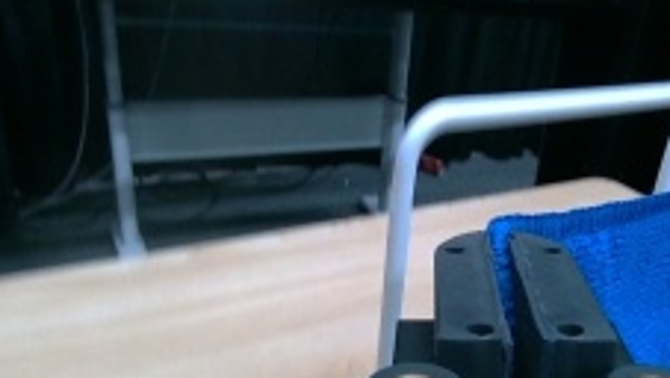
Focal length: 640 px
Input: I want the one farther from the camera, pixel x=538, y=361 or pixel x=470, y=187.
Output: pixel x=470, y=187
Input: Quick one: depth of pixel x=382, y=131? No need to be exact.
Output: 1.9 m
Input: Please determine how far apart pixel x=352, y=90 and pixel x=470, y=187 are. No need to be exact.
Output: 0.6 m
Input: So how far away from us is pixel x=326, y=234 in this picture? No need to be exact.
Output: 0.5 m
Input: What's the depth to pixel x=352, y=90? No need to be exact.
Output: 2.3 m
Input: Give the depth of pixel x=113, y=376 relative to the camera. No need to be exact.
Output: 0.4 m
Input: what is distance of pixel x=447, y=31 to the camera
No need to be exact.
Output: 2.4 m
